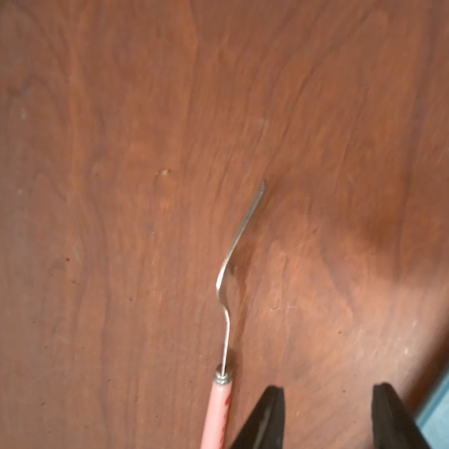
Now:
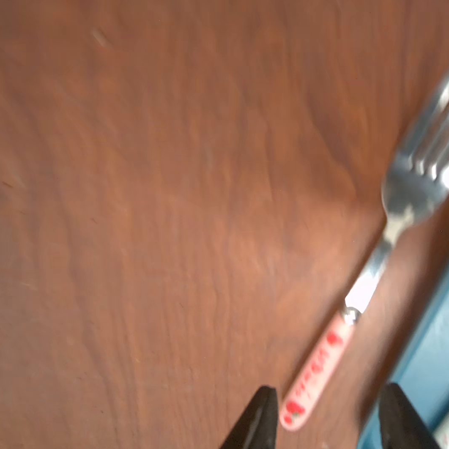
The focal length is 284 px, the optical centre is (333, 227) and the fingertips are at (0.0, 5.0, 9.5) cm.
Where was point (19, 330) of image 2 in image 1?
[44, 374]
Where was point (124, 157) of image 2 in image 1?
[166, 257]
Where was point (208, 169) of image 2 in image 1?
[231, 284]
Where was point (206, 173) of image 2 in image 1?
[229, 285]
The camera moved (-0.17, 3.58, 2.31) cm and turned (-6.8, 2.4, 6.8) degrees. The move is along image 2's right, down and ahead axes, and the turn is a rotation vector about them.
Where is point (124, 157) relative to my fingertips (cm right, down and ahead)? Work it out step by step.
In image 1: (166, 257)
Lens distortion: small
Without the rotation = (166, 257) rotated by (6.8, -2.4, -6.8) degrees = (154, 244)
Shift in y = 244 - 157 = 87 px
Pixels from centre = 244 - 227 = 17 px
Depth = (focal length * move down - pixels from centre * move ahead) / shift = (284 * 3.58 - 17 * 2.31) / 87 = (1016.72 - 39.27) / 87 = 977.45 / 87 = 11.2 cm
Right of the camera: about -8.2 cm
Down from the camera: about -2.6 cm
Offset = (right, down, depth) - fingertips = (-8.2, -2.6, 11.2) - (0.0, 5.0, 9.5) = (-8.2, -7.6, 1.7) cm
Between the fingers? no
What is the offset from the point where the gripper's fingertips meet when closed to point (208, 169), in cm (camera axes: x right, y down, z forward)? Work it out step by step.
In image 1: (231, 284)
Lens distortion: small, but non-square pixels can throw off triangulation
Estimated depth: about 11.8 cm
Right of the camera: about -5.2 cm
Down from the camera: about -2.2 cm
Offset = (right, down, depth) - fingertips = (-5.2, -2.2, 11.8) - (0.0, 5.0, 9.5) = (-5.2, -7.2, 2.3) cm
Between the fingers? no
